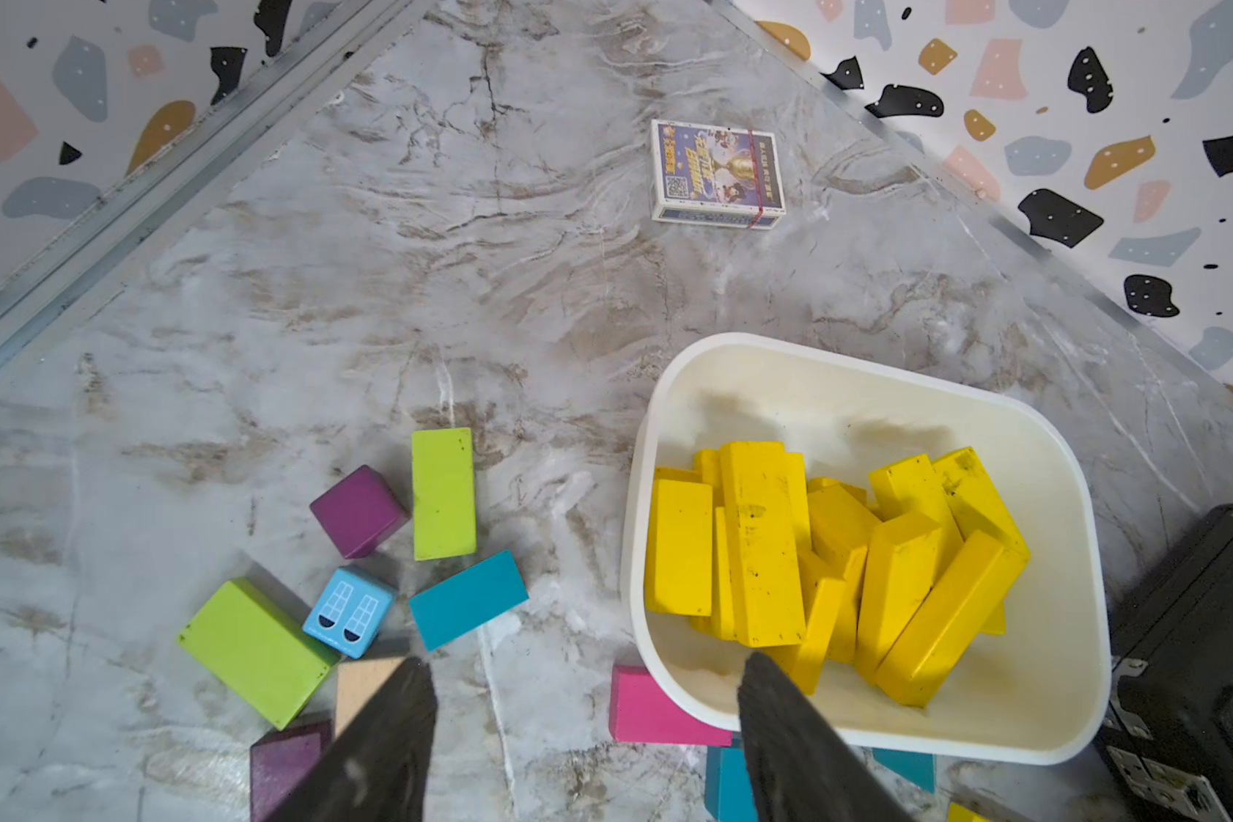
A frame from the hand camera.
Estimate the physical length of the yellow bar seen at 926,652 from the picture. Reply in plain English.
The maximum extent of the yellow bar seen at 926,652 is roughly 93mm.
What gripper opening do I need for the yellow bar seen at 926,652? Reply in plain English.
The real width of the yellow bar seen at 926,652 is roughly 30mm.
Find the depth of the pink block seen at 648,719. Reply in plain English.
In camera coordinates, the pink block seen at 648,719 has a depth of 239mm.
